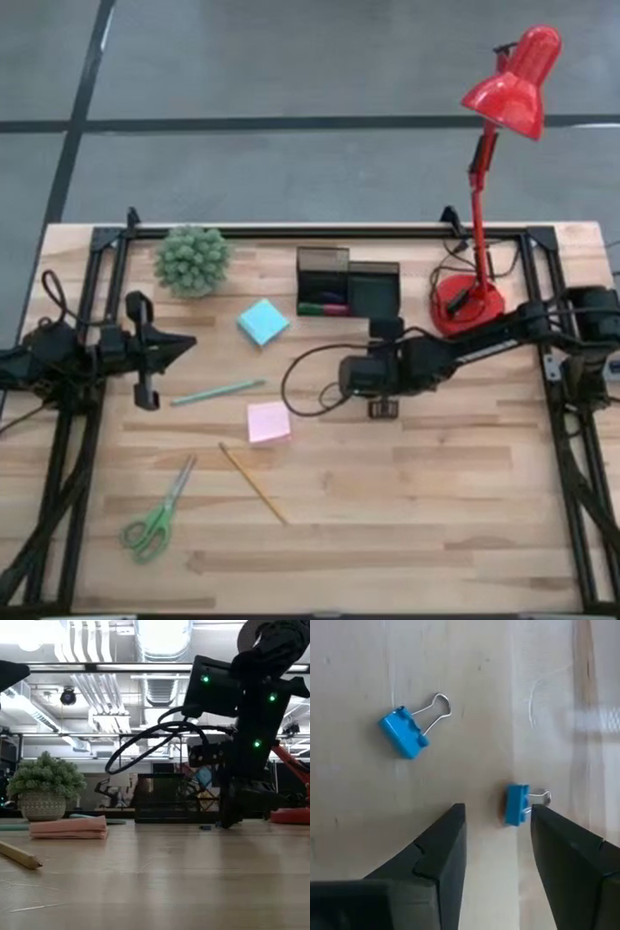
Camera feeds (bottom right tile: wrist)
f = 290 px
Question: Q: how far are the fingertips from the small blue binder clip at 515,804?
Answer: 0.7 cm

